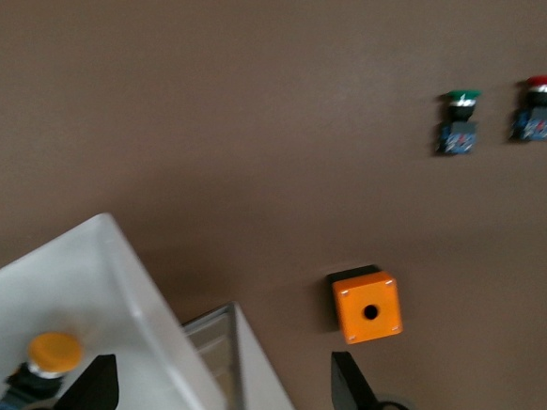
In a straight line, how far is the orange box at [366, 296] from the fingertips? (Unit: centimetres)
=> Around 34.3cm.
Estimate the distance between the fingertips and the yellow button at [54, 352]. (Unit: centimetres)
=> Around 18.3cm.
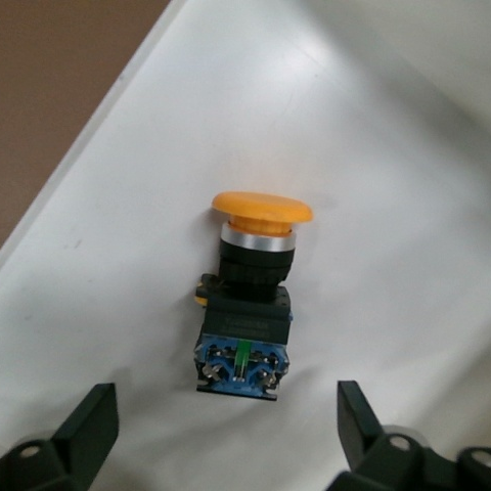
In a straight line, how far is the yellow button at [258, 214] from the fingertips? (Unit: centimetres)
=> Around 7.5cm.
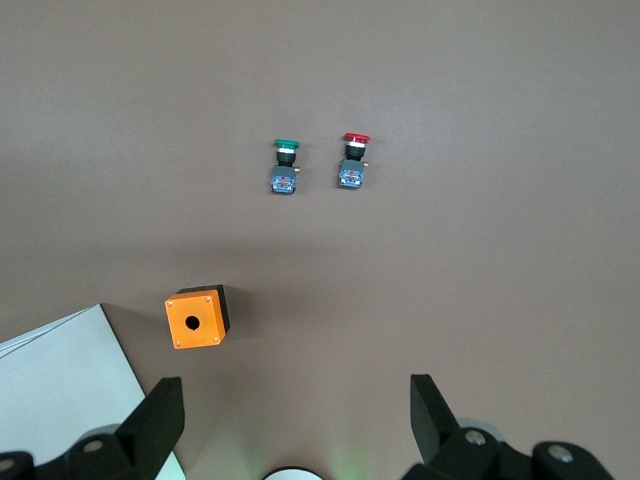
In a straight line, how far is the orange box at [196, 310] from the fingertips? (Unit: centimetres)
=> Around 44.9cm.
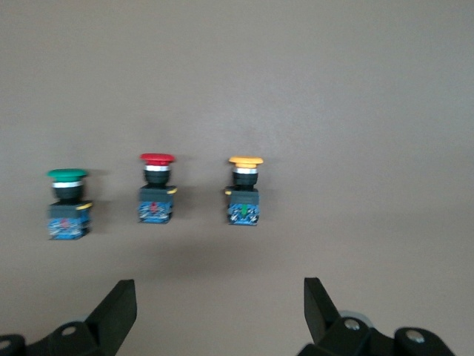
In a straight line, how far is the red button at [153, 159] from the fingertips? (Unit: centimetres)
=> Around 19.4cm.
